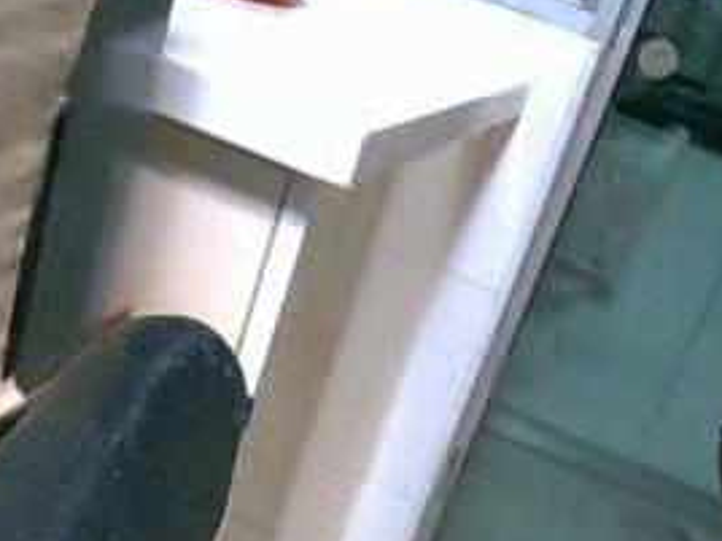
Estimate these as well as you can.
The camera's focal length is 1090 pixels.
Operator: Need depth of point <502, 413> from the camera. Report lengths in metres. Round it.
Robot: 1.26m
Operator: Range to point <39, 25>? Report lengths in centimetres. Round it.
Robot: 38cm
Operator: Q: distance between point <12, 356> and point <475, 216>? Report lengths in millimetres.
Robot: 650mm
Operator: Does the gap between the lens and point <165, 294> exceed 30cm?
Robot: Yes
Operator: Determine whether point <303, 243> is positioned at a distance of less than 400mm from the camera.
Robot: No
